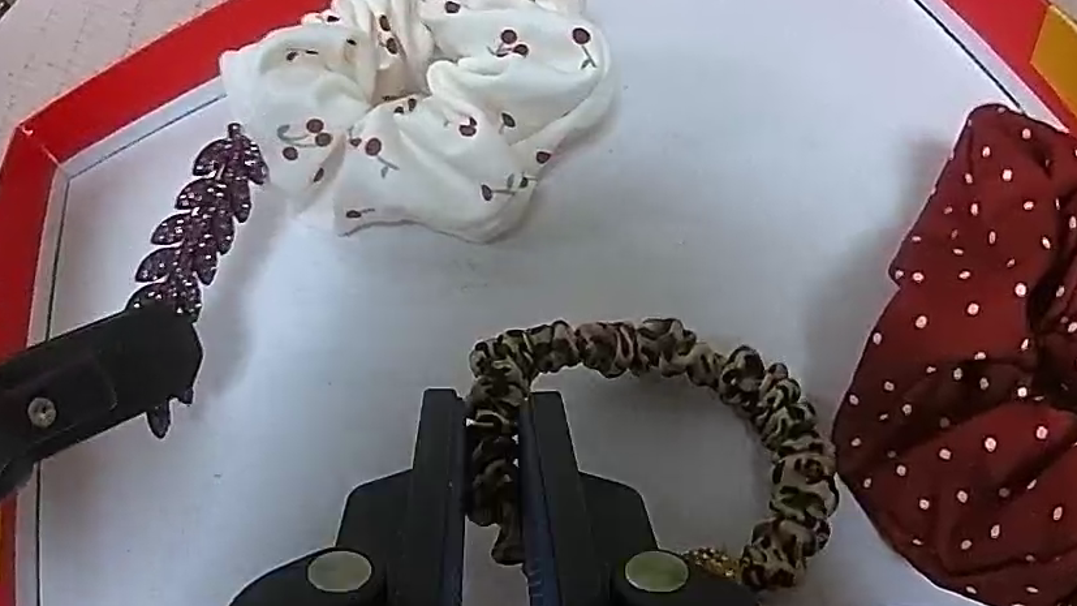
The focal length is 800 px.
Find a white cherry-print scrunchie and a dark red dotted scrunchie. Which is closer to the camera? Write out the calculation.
White cherry-print scrunchie: at (443, 90), depth ≈ 16.3 cm
Dark red dotted scrunchie: at (1068, 429), depth ≈ 8.3 cm
Compare the depths: 8.3 < 16.3
Closer to the camera: dark red dotted scrunchie
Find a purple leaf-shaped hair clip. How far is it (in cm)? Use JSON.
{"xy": [202, 233], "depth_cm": 16.5}
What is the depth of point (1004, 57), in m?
0.149
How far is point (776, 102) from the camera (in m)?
0.170
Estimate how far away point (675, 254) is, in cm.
15.6
